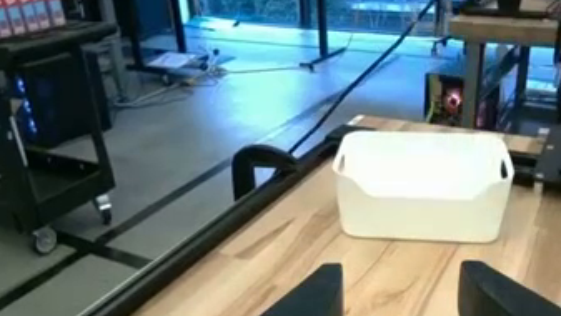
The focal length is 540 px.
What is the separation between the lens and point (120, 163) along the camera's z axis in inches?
121.04

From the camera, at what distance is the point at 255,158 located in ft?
2.485

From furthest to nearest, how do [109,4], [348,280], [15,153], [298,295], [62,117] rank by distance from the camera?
[109,4]
[62,117]
[15,153]
[348,280]
[298,295]

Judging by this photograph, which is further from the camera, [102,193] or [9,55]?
[102,193]

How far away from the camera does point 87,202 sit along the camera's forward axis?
93.23 inches

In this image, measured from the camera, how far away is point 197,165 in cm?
297.6

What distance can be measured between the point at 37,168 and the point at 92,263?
0.640m

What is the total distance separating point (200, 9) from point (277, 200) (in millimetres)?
5167

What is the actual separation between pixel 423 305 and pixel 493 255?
0.117 metres

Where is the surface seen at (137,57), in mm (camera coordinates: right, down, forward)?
(-1139, -809, 4645)

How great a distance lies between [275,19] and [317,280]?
538.1 cm

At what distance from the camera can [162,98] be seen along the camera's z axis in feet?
13.612

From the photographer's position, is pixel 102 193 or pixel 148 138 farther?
pixel 148 138

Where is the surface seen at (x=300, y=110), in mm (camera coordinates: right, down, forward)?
(148, -318, 3726)

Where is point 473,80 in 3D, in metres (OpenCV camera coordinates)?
(0.736, -0.296, 1.997)

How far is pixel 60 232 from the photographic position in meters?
2.391

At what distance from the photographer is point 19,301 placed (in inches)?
76.55

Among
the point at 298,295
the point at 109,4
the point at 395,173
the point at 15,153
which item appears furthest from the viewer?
the point at 109,4

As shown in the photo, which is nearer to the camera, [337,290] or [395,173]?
[337,290]

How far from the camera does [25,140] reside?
3274 millimetres

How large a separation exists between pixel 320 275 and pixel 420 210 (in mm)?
492

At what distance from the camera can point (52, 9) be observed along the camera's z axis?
6.713ft

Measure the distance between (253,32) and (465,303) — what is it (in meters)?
5.512
